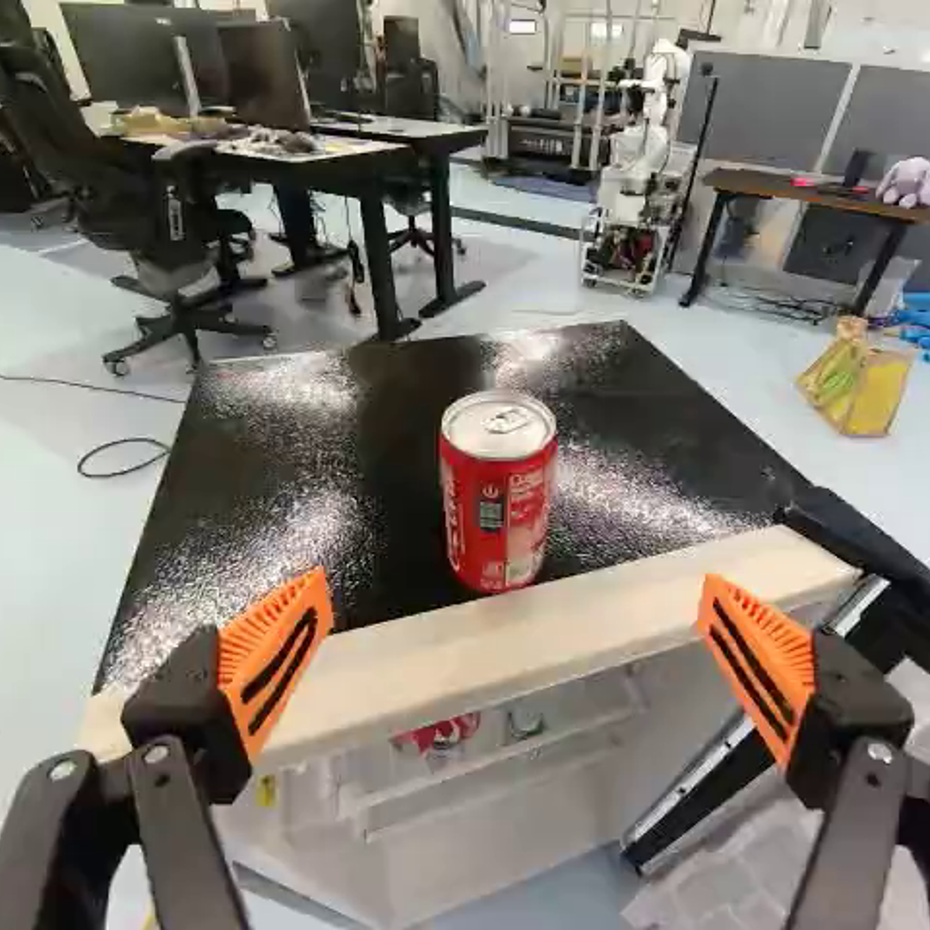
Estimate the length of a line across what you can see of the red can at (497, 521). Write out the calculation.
True size ≈ 11.4 cm
Endpoints: (497, 390), (497, 593)
Size in pixels = 593 - 390 = 203 px
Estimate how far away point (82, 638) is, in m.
1.022
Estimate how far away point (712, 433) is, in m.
0.406
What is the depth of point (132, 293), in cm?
246.7
